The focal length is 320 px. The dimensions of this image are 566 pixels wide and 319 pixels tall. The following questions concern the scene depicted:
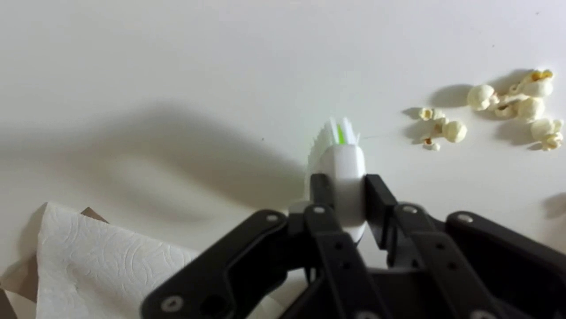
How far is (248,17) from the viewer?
211 mm

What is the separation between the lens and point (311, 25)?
210 millimetres

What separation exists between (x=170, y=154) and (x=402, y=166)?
185 millimetres

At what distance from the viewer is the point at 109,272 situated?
0.313 m

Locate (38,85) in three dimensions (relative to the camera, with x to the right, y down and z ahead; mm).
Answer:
(-186, -57, 246)

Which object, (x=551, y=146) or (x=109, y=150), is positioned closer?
(x=551, y=146)

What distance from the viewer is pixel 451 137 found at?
0.753 ft

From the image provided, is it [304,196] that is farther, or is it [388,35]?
[304,196]

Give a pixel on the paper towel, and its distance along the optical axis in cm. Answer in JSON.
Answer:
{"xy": [120, 266], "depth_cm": 30.9}

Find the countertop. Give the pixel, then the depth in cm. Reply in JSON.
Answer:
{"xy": [177, 57], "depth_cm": 22.7}

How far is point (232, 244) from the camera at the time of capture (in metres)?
0.104

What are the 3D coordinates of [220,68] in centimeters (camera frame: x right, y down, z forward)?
(-4.5, -6.5, 22.8)

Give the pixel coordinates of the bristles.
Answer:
(319,148)

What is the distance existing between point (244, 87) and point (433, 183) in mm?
164

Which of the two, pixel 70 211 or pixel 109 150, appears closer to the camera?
pixel 109 150

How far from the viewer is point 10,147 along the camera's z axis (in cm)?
27.4

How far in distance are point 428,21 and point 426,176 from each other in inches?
4.45

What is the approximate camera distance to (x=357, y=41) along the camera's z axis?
21.3cm

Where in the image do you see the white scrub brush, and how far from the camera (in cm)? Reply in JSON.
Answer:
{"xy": [347, 161], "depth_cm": 16.7}

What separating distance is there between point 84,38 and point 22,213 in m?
0.191

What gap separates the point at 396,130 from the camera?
239 millimetres
